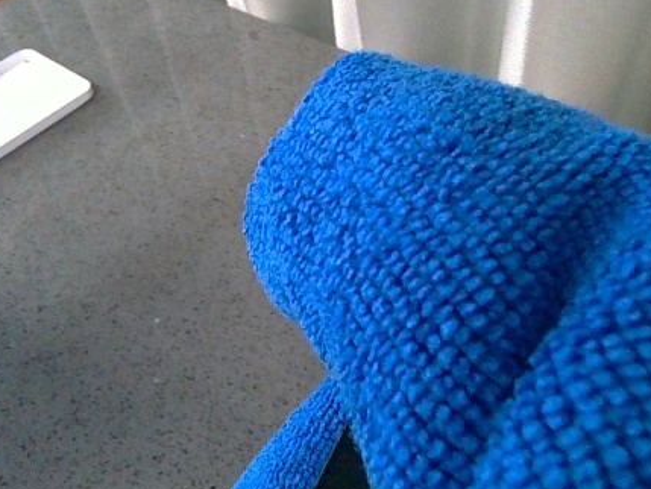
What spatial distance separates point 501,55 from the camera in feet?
1.562

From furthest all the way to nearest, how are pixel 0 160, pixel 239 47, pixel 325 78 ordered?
1. pixel 239 47
2. pixel 0 160
3. pixel 325 78

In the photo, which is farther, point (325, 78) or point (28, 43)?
point (28, 43)

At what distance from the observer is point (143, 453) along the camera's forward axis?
341mm

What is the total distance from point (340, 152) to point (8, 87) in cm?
59.7

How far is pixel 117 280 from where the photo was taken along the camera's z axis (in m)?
0.420

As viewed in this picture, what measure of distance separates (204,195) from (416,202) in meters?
0.411

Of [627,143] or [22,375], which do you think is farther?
[22,375]

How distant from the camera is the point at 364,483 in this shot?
68 mm

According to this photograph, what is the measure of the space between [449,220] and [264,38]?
0.567m

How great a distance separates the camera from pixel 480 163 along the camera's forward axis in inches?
2.50

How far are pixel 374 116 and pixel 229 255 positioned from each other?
0.356 m

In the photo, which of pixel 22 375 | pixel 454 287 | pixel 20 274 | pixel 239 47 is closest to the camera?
pixel 454 287

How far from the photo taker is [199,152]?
49.1 centimetres

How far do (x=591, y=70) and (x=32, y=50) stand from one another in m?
0.514

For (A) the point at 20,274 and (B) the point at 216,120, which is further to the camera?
(B) the point at 216,120

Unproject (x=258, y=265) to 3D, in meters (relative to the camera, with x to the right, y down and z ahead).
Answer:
(-0.009, 0.003, 0.085)

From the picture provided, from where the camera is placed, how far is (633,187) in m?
0.060

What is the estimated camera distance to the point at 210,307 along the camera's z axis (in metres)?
0.396

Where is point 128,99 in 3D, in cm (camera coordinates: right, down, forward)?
(-17.6, -13.1, 54.9)

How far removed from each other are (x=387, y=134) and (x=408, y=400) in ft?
0.099

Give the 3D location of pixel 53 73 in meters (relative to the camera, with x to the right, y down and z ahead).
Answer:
(-0.256, -0.162, 0.578)

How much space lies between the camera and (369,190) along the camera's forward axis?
0.222 ft
